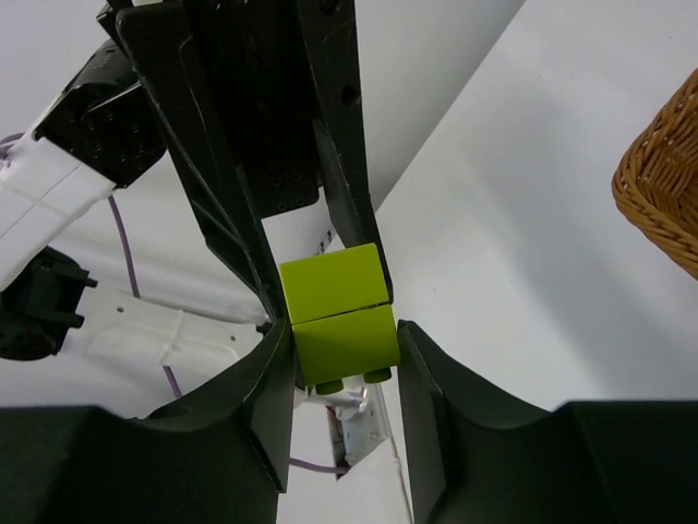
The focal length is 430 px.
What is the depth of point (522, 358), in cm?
38.3
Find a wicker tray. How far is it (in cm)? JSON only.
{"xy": [656, 180], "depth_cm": 28.4}
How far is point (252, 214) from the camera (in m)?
0.157
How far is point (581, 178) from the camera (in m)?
0.382
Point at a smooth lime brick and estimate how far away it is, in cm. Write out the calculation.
Pixel: (338, 283)
Opposite edges: (284, 295), (382, 272)
Span in the image = sqrt((382 - 284)^2 + (295 - 272)^2) = 101 px
Physical span ≈ 3.1 cm
Depth = focal length * physical span / span in the image = 430 * 3.1 / 101 = 13.2 cm
